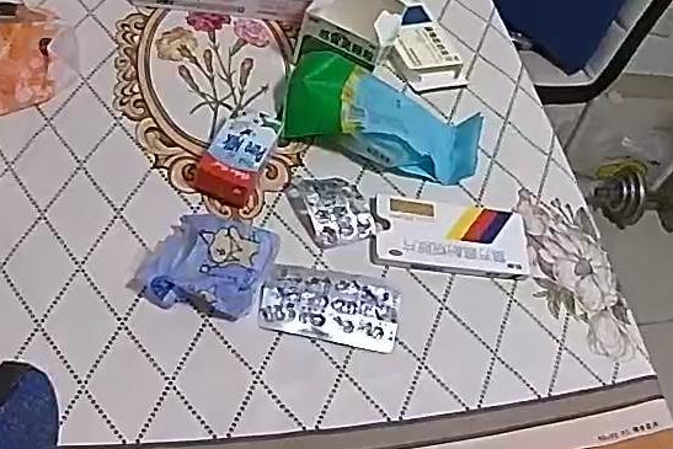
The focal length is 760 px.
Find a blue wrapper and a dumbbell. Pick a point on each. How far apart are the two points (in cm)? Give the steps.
Blue wrapper: pixel (204, 265), depth ~ 56.8 cm
Dumbbell: pixel (645, 191), depth ~ 177.7 cm
Difference in the image plane ~ 79.1 cm
Depth difference = 177.7 - 56.8 = 120.9 cm
Total distance = sqrt(difference in the image plane**2 + depth difference**2) = sqrt(79.1**2 + 120.9**2) = 144.5 cm
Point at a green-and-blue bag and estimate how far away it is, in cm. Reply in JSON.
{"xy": [374, 117], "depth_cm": 69.6}
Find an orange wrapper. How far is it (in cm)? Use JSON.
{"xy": [1, 68], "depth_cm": 66.6}
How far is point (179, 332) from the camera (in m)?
0.553
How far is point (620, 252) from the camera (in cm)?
172.9
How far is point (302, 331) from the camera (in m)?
0.579
